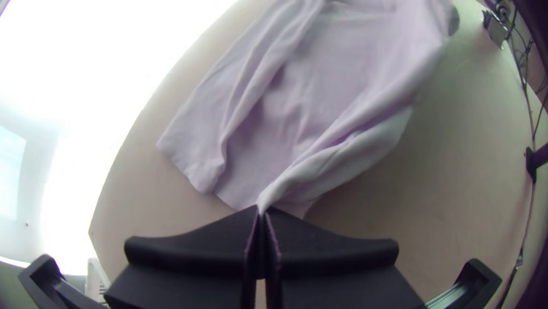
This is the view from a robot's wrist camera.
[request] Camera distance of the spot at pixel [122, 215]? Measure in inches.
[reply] Estimated at 11.0 in.
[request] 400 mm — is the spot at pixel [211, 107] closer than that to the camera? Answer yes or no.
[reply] yes
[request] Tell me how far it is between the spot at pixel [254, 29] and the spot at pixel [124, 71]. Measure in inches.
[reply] 15.2 in or so.
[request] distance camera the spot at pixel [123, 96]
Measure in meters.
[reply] Depth: 0.432 m.
